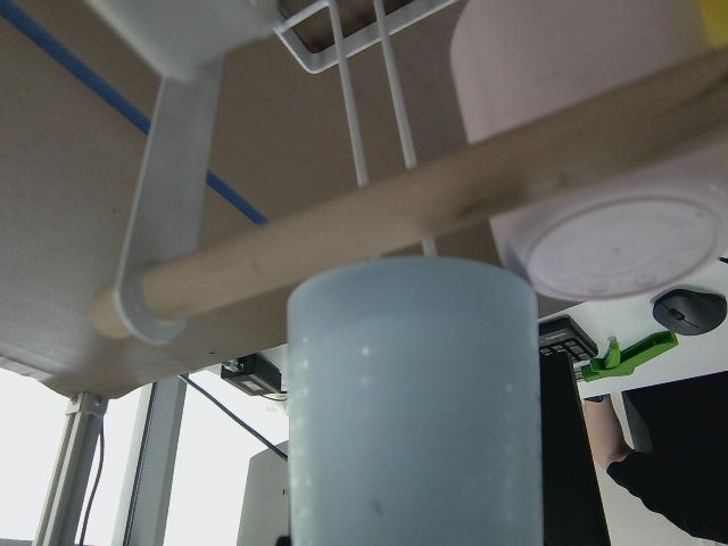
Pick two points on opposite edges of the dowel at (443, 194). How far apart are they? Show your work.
True size ≈ 1.2 cm
Edges: (431, 163), (457, 230)
Size in pixels = sqrt((457 - 431)^2 + (230 - 163)^2) = 72 px
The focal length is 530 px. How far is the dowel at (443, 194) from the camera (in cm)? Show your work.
Depth = focal length * true size / size in pixels = 530 * 1.2 / 72 = 8.8 cm
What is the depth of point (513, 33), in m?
0.14
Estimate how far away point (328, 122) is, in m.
0.29
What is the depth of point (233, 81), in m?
0.27
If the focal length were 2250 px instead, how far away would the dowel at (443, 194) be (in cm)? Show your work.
Depth = focal length * true size / size in pixels = 2250 * 1.2 / 72 = 37.5 cm
